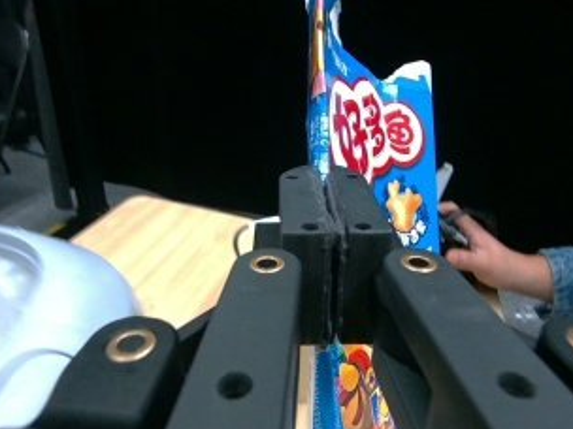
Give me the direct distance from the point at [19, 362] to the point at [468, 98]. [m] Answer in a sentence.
In the real scene, the point at [19, 362] and the point at [468, 98] are separated by 1.118 meters, point to point.
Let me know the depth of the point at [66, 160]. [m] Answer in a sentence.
The photo places the point at [66, 160] at a depth of 1.539 meters.
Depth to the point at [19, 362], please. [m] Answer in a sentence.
The range from the camera to the point at [19, 362] is 0.122 meters.
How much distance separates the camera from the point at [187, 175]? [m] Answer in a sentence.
From the look of it, the point at [187, 175] is 1.569 meters from the camera.
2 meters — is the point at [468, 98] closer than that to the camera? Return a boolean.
True
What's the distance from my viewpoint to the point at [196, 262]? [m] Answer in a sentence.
From the viewpoint of this photo, the point at [196, 262] is 0.571 meters away.
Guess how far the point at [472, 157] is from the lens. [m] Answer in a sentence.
Seen from the camera, the point at [472, 157] lies at a depth of 1.098 meters.
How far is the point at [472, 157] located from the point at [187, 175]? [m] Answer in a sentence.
The point at [472, 157] and the point at [187, 175] sit about 0.999 meters from each other.
